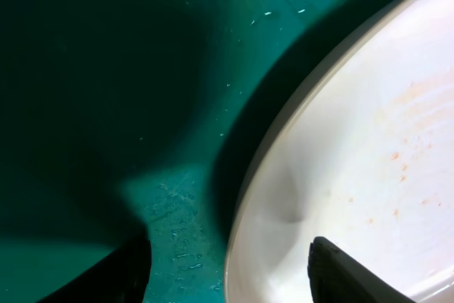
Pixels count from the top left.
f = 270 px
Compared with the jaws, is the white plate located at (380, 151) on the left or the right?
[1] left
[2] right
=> 2
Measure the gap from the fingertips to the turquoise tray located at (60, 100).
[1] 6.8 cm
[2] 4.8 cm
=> 1
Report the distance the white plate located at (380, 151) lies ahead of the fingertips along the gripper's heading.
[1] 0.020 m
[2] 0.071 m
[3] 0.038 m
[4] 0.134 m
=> 1
